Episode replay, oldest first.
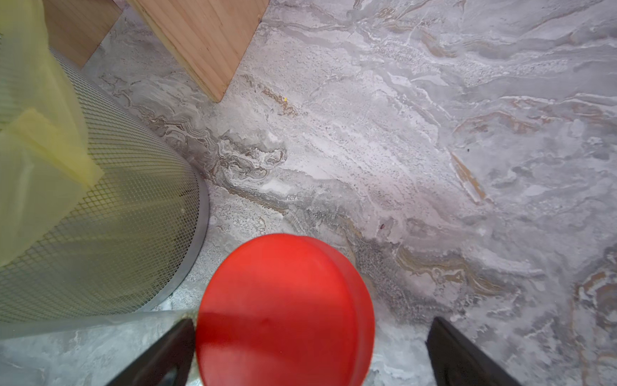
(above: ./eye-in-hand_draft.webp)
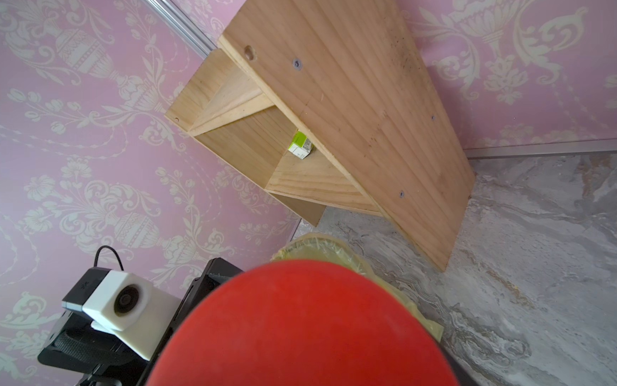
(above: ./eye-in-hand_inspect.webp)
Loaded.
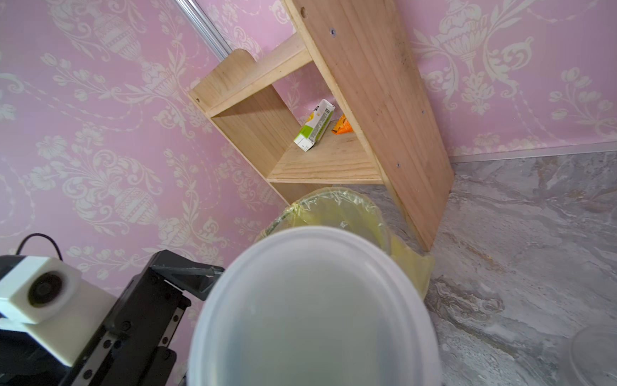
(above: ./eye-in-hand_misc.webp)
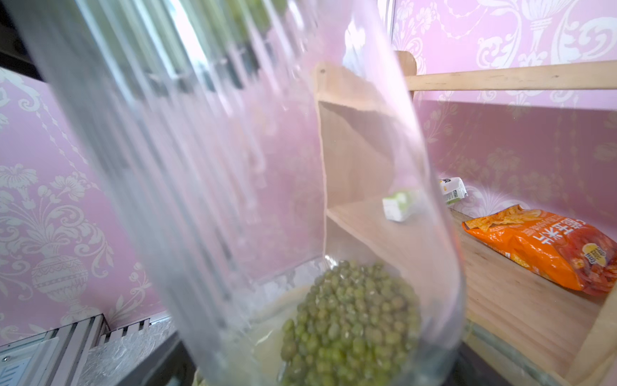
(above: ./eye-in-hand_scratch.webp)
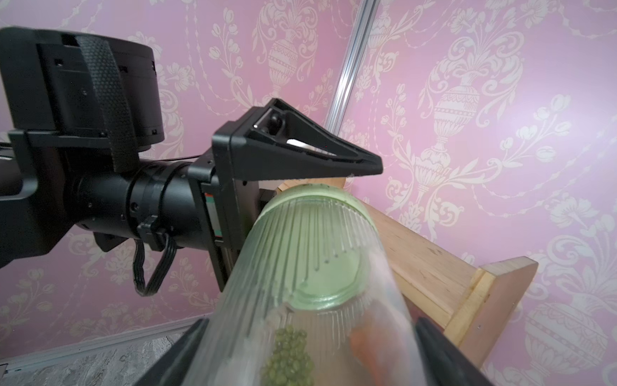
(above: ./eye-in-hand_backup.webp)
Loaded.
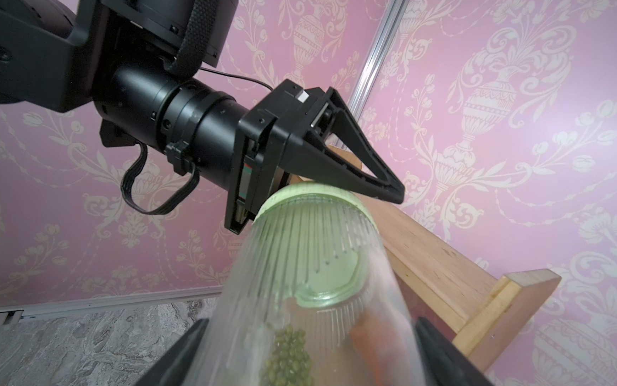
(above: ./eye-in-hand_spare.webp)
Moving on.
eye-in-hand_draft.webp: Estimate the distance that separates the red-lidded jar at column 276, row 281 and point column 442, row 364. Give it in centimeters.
approx. 6.6 centimeters
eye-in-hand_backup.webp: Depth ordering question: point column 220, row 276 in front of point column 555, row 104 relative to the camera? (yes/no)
yes
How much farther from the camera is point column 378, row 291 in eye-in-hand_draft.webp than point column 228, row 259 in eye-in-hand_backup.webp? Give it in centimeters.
4.9 centimeters
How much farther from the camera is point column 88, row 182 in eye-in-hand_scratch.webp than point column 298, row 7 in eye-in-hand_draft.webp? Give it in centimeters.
7.6 centimeters
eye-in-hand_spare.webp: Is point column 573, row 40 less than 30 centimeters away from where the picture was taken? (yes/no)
no
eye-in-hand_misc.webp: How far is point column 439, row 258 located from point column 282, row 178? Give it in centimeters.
approx. 39.2 centimeters
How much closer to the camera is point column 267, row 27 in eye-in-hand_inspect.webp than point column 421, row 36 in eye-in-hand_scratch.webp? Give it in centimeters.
34.7 centimeters
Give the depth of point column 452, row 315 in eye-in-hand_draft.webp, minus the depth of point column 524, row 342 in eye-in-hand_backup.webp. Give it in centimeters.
-19.8 centimeters
